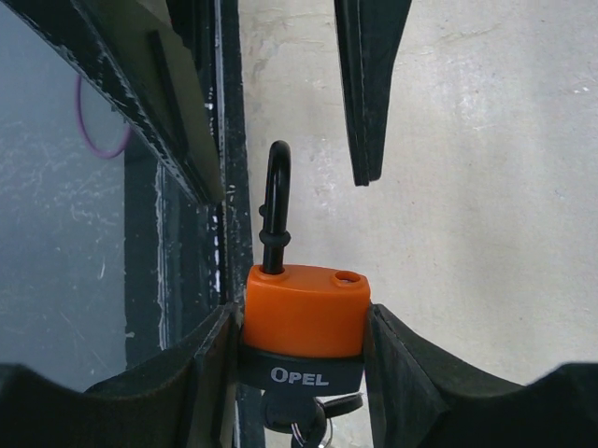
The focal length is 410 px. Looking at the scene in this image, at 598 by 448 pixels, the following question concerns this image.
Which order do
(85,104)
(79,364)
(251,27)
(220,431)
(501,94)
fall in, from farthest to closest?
(85,104) → (79,364) → (251,27) → (501,94) → (220,431)

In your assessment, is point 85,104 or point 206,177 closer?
point 206,177

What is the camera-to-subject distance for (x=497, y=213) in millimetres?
280

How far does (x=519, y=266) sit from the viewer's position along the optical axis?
271 mm

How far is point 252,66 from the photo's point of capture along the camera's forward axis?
38.2 centimetres

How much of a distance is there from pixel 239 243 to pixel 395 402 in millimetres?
289

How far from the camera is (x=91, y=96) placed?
1.509ft

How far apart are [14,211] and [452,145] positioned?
506 millimetres

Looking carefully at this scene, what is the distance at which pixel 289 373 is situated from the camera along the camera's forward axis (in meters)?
0.138

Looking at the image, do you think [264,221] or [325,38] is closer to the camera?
[264,221]

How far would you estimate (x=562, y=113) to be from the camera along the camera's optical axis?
26.9 centimetres

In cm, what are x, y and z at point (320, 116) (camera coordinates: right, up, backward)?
(1.9, 9.2, -34.7)

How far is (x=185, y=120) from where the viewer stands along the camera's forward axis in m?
0.117

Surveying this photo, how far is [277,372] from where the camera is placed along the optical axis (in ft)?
0.453

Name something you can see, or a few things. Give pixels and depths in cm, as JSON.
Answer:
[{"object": "key", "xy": [305, 415], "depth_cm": 15.3}]

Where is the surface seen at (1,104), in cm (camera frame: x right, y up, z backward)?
(-38.7, 15.6, -53.3)

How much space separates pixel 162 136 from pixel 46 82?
49.5cm

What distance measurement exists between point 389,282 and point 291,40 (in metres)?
0.231
